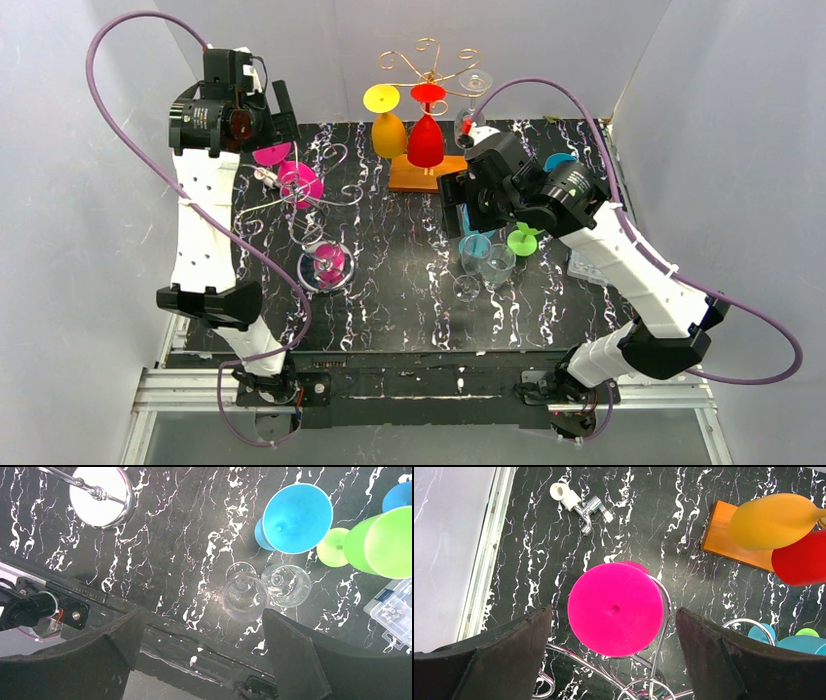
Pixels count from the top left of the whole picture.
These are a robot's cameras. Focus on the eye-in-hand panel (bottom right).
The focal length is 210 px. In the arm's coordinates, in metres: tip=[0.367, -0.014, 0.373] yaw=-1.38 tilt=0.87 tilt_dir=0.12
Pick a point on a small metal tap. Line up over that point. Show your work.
Small metal tap: at (584, 514)
Where the gripper would land: (611, 607)
Error right in the image ~ -0.041 m
Error up in the image ~ 0.174 m
Image right, in the arm's axes = (cos(yaw), sin(yaw)) = (cos(-1.38), sin(-1.38)) = (0.190, -0.982)
Image up, in the arm's axes = (-sin(yaw), cos(yaw)) = (0.982, 0.190)
Move = error right * image right + error up * image up = -0.041 * (0.190, -0.982) + 0.174 * (0.982, 0.190) = (0.163, 0.073) m
Target = tip + move = (0.367, -0.014) + (0.163, 0.073) = (0.530, 0.059) m
Length of the move = sqrt(0.163**2 + 0.073**2) = 0.179 m
Lined up before the move (within 0.02 m)? 0.179 >= 0.02, so no
